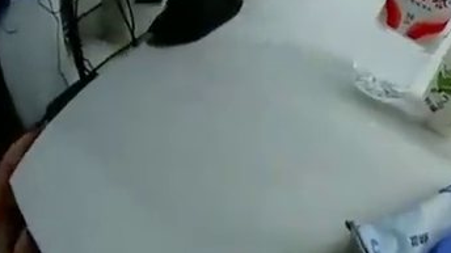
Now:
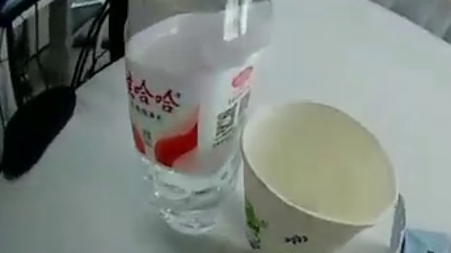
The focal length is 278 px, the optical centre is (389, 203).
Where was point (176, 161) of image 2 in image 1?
[422, 37]
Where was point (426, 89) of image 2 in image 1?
out of view
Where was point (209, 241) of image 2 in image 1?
[392, 107]
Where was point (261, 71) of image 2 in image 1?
hidden
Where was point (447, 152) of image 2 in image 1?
out of view
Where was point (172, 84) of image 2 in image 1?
out of view
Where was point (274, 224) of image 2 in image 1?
out of view
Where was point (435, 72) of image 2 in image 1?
out of view
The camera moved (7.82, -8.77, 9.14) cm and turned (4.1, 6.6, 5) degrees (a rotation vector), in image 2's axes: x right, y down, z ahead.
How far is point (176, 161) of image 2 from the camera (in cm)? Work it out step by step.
In image 1: (422, 37)
Lens distortion: too large to triangulate
Depth by eye ≈ 8.5 cm
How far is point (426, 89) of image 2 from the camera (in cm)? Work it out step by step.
In image 1: out of view, so can't triangulate
Depth by eye ≈ 43.4 cm
